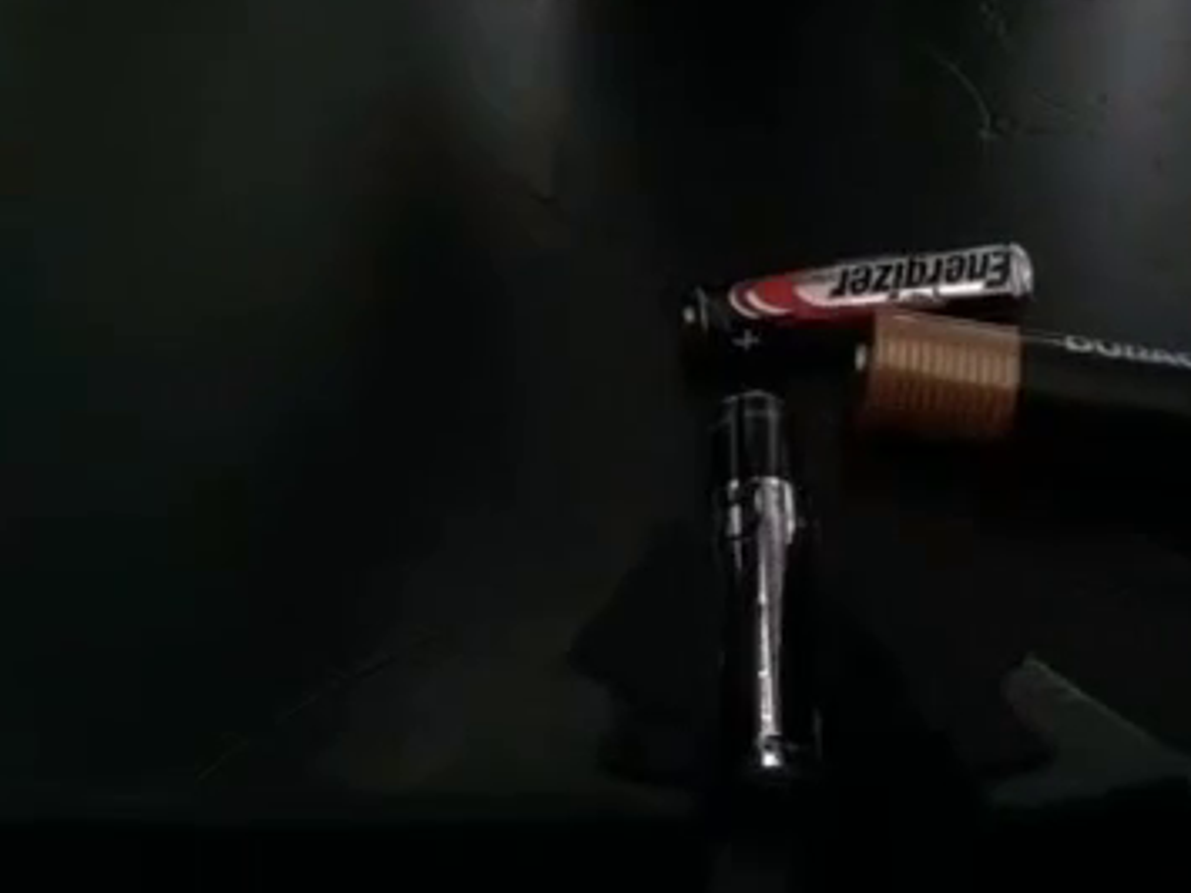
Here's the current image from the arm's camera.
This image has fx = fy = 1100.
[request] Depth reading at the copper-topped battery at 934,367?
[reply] 4.5 inches
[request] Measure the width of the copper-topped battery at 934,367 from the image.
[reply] 0.6 inches
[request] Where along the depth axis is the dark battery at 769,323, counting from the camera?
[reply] 4.9 inches
